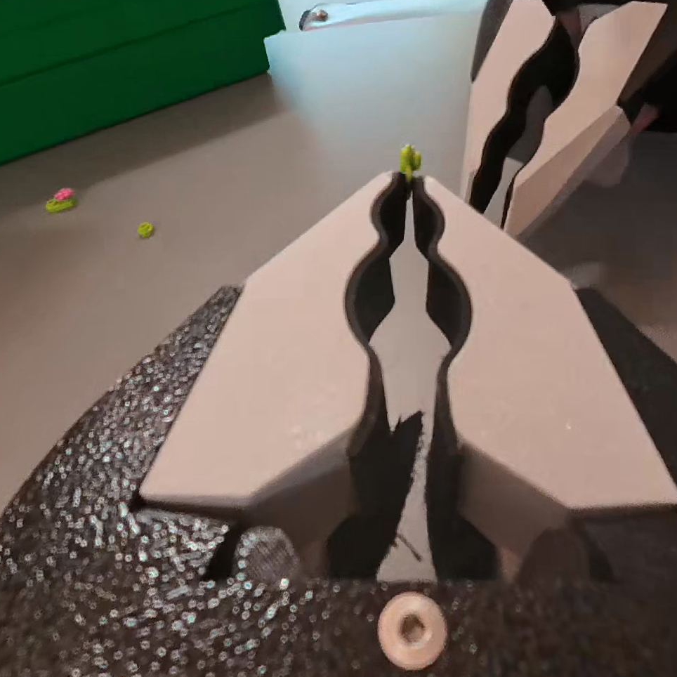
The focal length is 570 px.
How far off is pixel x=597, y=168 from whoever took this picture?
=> approximately 21.0 centimeters
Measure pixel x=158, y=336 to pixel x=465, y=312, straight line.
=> approximately 18.7 centimeters
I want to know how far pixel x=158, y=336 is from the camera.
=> approximately 25.2 centimeters
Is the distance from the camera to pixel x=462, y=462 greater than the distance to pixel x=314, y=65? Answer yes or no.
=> no
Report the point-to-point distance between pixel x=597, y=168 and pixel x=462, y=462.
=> approximately 18.5 centimeters
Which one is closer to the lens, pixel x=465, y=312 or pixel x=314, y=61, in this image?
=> pixel x=465, y=312
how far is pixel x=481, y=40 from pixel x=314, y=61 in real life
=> approximately 22.8 centimeters
